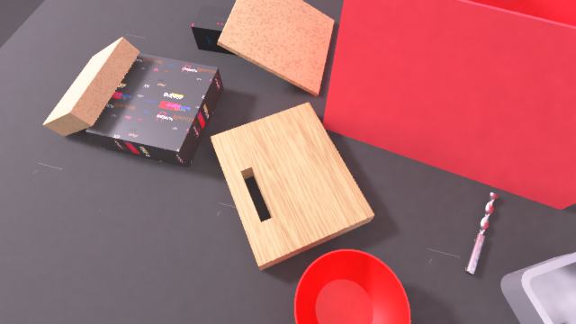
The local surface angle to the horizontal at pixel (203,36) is 90 deg.
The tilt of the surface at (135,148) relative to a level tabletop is 90 deg.
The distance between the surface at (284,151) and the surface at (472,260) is 7.9 inches.
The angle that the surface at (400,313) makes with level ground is 74 deg.
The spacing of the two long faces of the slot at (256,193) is 0.5 inches.
